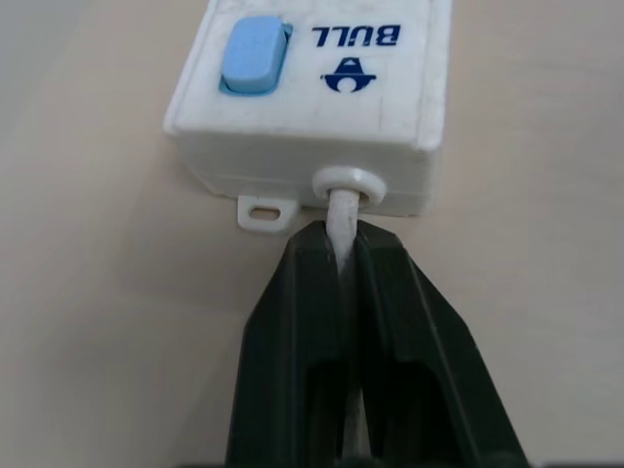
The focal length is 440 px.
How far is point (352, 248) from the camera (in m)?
0.089
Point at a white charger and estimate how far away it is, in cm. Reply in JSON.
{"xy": [308, 96], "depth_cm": 9.0}
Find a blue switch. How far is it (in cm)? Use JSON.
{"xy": [254, 54], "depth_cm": 9.2}
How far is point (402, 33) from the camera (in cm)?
9.4
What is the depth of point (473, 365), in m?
0.062
